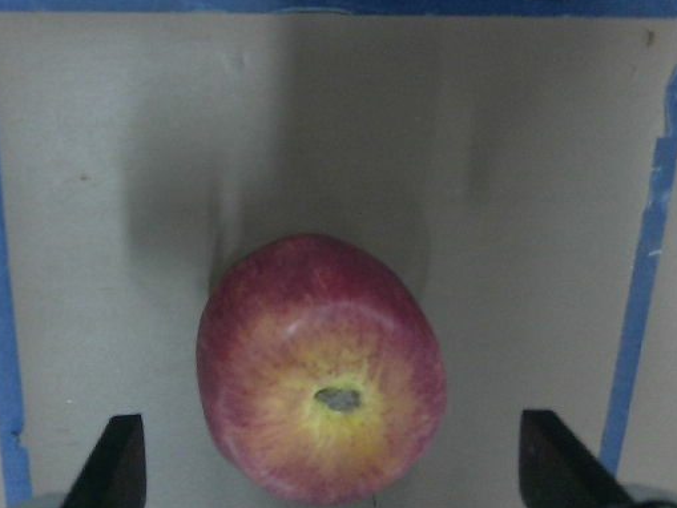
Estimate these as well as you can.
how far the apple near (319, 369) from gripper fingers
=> The fingertips are 1.4 centimeters from the apple near (319, 369).
